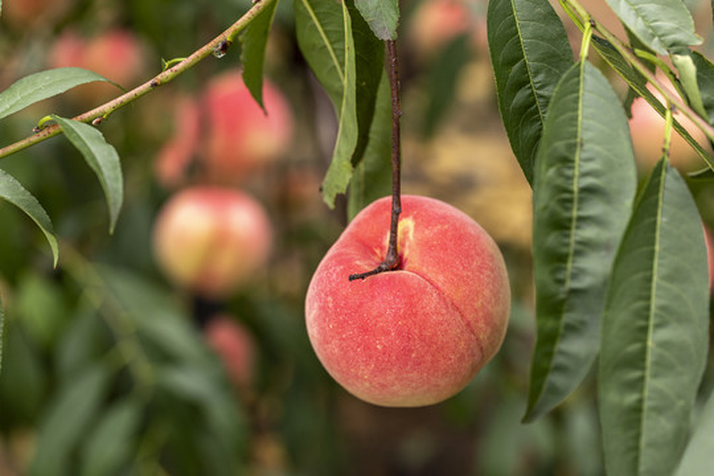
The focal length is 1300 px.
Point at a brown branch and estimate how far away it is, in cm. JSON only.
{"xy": [394, 167], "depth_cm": 48.5}
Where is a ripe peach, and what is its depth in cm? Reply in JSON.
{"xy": [409, 304], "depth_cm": 48.4}
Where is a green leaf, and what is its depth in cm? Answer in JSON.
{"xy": [575, 229], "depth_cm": 42.7}
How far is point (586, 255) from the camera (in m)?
0.424
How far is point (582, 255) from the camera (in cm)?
42.4
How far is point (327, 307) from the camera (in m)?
0.497
